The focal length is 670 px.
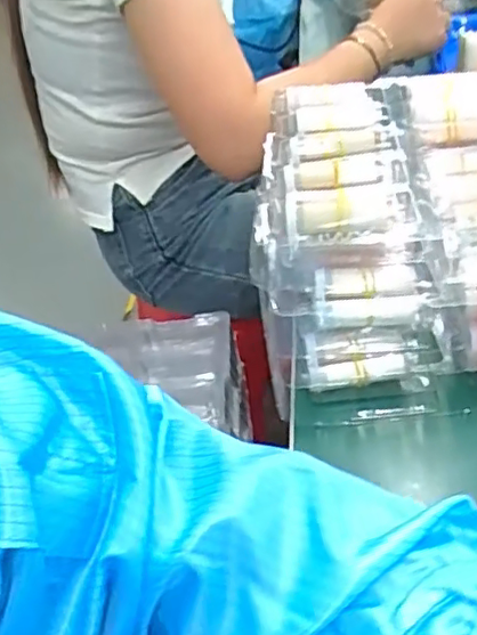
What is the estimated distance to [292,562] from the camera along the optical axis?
0.801 feet

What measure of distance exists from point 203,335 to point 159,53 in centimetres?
31.9

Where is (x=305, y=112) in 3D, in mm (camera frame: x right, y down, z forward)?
(53, -157, 538)

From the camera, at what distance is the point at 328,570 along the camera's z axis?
23.5cm

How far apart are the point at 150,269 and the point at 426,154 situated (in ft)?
1.720

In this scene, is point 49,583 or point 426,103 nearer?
point 49,583

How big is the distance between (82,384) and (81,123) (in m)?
0.670

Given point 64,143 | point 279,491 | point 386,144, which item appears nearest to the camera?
point 279,491

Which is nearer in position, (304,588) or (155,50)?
(304,588)

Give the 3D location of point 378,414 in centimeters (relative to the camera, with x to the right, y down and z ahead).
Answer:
(8.5, 5.9, 40.0)

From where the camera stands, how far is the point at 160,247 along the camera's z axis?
36.68 inches

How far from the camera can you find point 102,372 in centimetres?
26.7

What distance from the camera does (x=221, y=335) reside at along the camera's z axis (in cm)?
77.7

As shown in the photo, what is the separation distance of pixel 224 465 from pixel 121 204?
27.18 inches

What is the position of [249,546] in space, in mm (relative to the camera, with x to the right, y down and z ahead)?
(4, 88, 248)

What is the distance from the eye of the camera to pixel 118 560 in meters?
0.245

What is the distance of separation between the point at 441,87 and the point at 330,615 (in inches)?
17.07

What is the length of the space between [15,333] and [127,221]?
2.238 feet

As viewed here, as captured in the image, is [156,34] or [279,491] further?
[156,34]

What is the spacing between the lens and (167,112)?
0.868 m

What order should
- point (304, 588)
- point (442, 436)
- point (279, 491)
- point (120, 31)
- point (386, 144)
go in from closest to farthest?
point (304, 588) → point (279, 491) → point (442, 436) → point (386, 144) → point (120, 31)

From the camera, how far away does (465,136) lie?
524 mm

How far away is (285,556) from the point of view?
0.810ft
